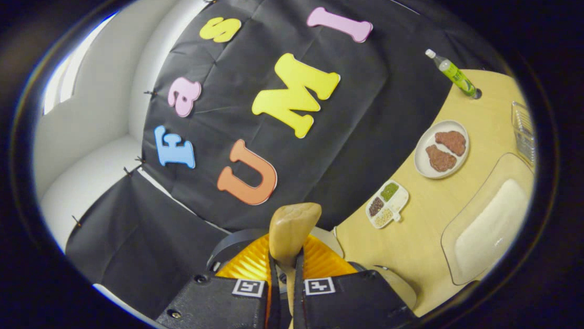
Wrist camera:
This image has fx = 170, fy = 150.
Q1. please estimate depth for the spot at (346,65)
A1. 23.0 inches

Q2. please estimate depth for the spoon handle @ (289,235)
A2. 3.7 inches

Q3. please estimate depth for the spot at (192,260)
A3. 31.1 inches

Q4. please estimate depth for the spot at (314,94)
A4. 26.4 inches

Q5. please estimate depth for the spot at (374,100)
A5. 24.4 inches

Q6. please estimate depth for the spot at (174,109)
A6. 29.6 inches

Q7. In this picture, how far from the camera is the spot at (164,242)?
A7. 30.3 inches

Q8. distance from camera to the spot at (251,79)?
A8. 26.7 inches

